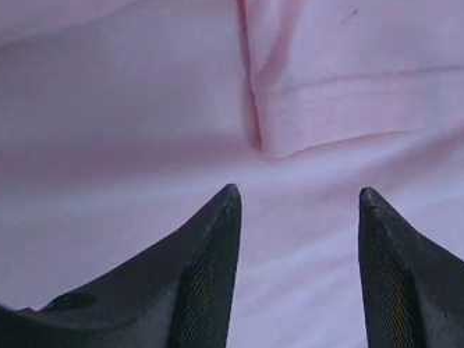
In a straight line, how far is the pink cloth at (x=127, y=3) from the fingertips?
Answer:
73mm
